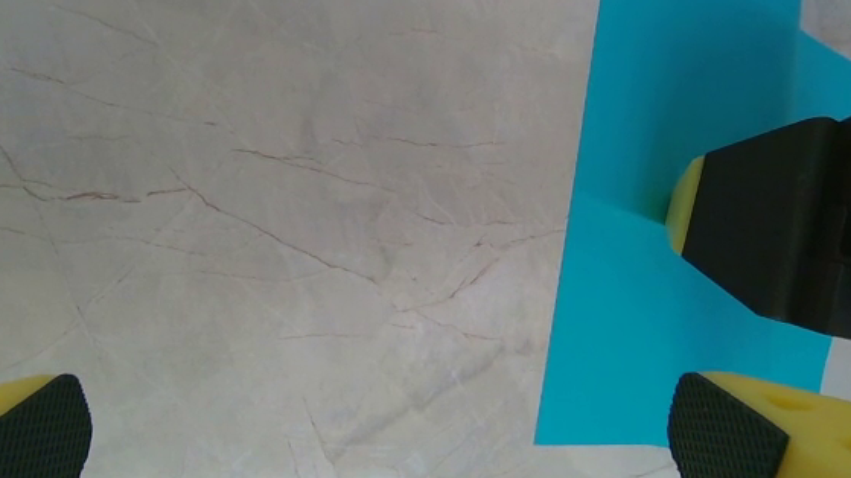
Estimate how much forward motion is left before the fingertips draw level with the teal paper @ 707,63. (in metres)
0.173 m
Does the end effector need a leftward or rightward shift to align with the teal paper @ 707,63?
right
